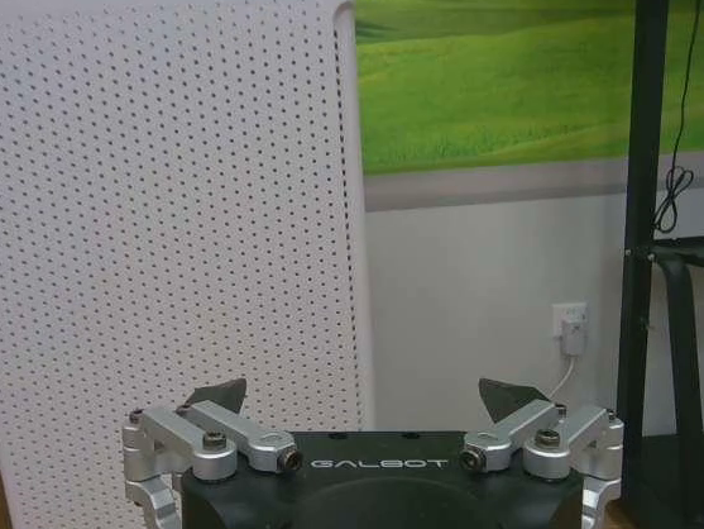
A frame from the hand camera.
What's the distance from my viewpoint to the spot at pixel column 108, row 94?
about 60.7cm
What is the depth value of the spot at pixel column 271, row 277?
about 65.9cm
Determine whether the spot at pixel column 573, row 385 is positioned at a distance of less than 80cm from the camera.
no
Estimate the real-world distance between the spot at pixel column 449, row 325 and the spot at pixel column 15, row 85.
about 97.8cm
Judging from the image, how far is the spot at pixel column 669, row 76 from the spot at pixel column 573, row 385?
about 75.3cm
Depth estimate for the spot at pixel column 449, row 325, please.
about 122.8cm
In this photo, does the spot at pixel column 85, row 75 lie less than 100cm from the point the shot was taken from?
yes
